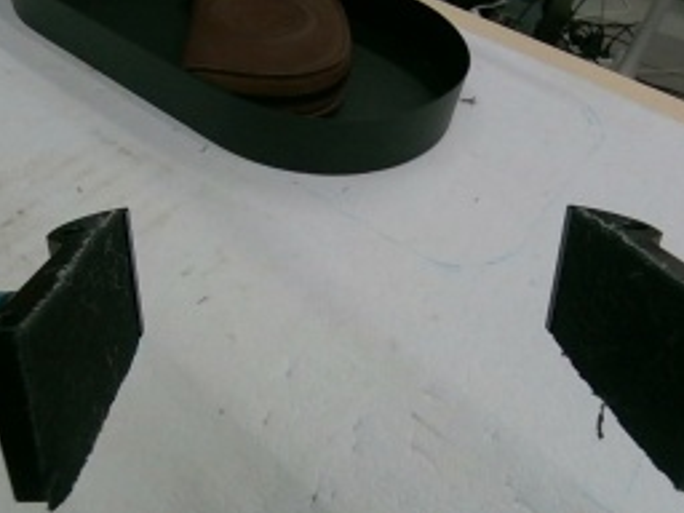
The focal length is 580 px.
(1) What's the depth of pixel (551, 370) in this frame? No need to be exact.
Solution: Somewhere near 21 centimetres.
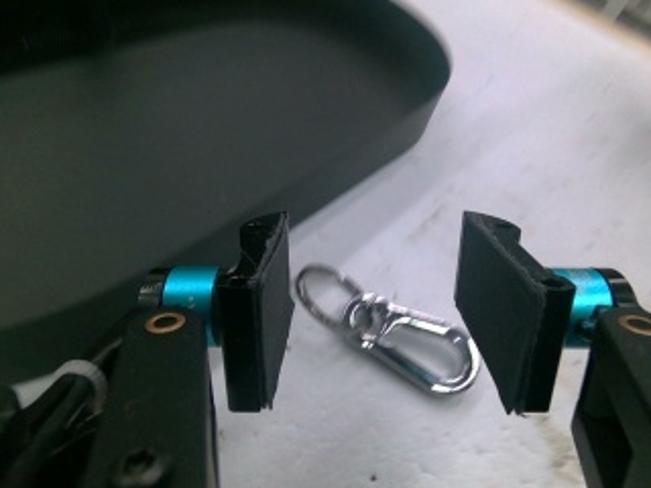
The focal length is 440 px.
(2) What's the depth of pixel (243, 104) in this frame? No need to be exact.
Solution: Somewhere near 21 centimetres.
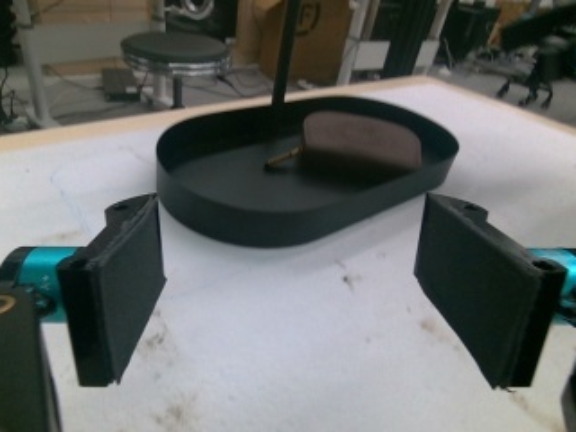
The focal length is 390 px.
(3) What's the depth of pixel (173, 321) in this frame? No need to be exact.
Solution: Somewhere near 20 centimetres.
